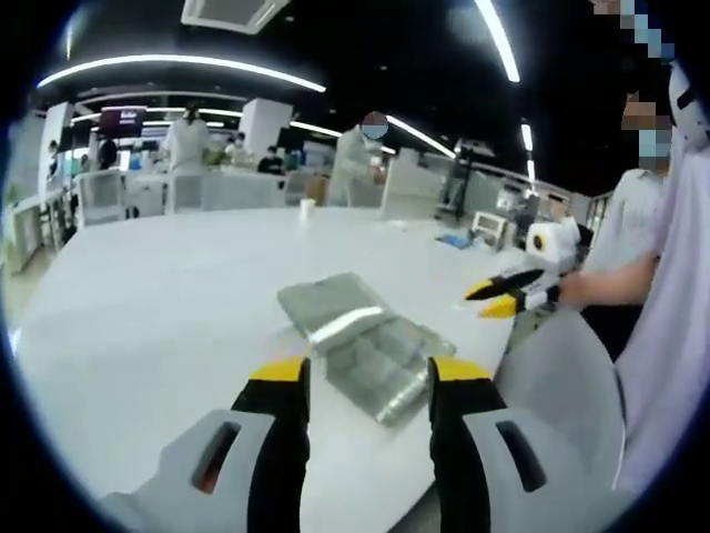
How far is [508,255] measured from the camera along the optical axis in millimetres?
1250

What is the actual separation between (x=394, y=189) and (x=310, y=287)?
3.514 feet

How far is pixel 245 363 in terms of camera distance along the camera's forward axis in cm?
26.9

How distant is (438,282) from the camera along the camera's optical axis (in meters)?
0.66

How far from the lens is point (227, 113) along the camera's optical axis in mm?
4324

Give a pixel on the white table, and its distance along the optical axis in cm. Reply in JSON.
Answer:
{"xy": [166, 300], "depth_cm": 32.6}

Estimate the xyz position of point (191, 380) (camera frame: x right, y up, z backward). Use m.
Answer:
(-0.218, -0.154, -0.209)

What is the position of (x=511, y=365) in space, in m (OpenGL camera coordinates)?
(0.266, -0.192, -0.330)

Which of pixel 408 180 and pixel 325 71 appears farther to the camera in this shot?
pixel 325 71

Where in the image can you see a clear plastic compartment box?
(383, 361)

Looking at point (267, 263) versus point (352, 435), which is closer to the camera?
point (352, 435)

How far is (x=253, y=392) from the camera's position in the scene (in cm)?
7.1

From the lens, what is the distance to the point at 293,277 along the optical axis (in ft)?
1.75

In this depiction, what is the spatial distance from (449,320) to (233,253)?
1.878 ft

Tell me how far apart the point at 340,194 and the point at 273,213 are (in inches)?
29.24

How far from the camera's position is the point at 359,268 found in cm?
65.7

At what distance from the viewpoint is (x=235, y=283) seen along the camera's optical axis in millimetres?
448

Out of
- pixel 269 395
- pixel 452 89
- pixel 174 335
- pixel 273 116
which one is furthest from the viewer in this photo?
pixel 273 116

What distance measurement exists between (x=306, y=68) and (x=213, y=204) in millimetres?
3754
